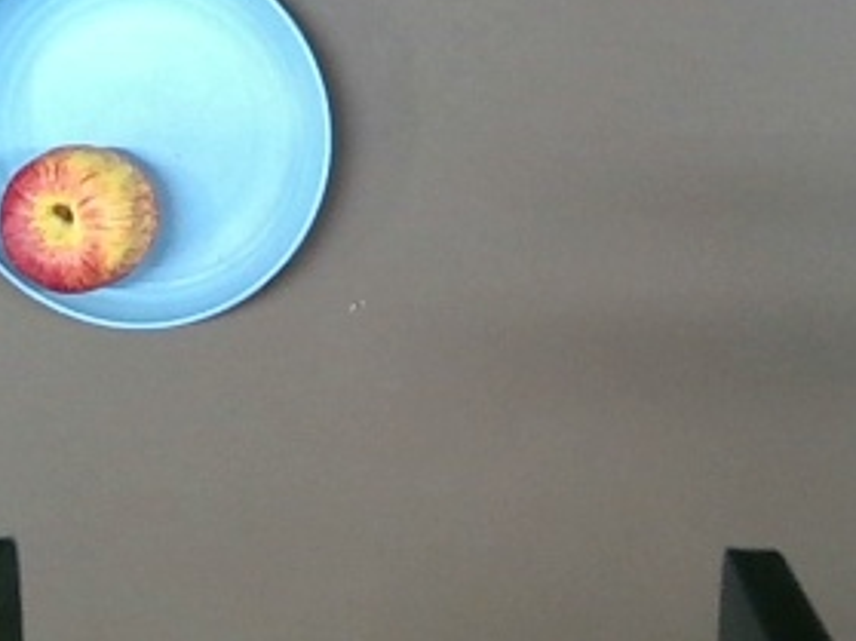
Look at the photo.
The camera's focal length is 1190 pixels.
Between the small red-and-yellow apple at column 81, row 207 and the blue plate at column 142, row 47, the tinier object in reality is the small red-and-yellow apple.
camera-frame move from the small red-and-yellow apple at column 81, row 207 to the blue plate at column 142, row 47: 0.018 meters to the right, 0.081 meters up and 0.044 meters forward
